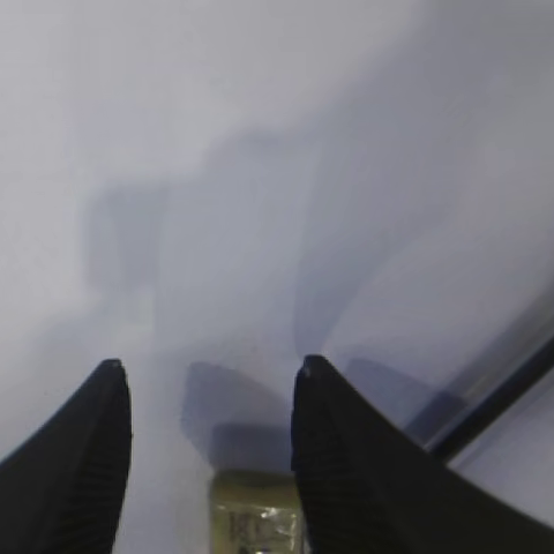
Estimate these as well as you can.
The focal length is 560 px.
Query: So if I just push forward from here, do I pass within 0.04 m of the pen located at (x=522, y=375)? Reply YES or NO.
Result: NO
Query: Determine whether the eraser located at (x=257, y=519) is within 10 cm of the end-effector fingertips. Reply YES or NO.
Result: YES
